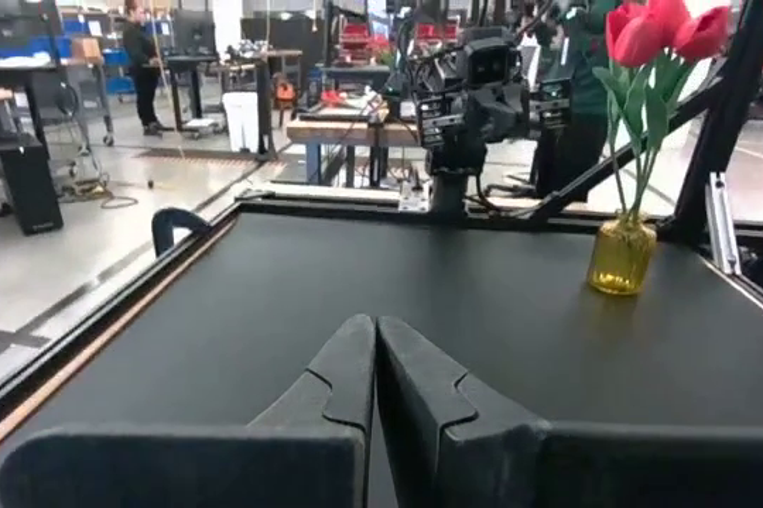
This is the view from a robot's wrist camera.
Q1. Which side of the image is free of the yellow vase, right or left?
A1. Left

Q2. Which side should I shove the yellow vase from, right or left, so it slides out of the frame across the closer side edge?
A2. Left

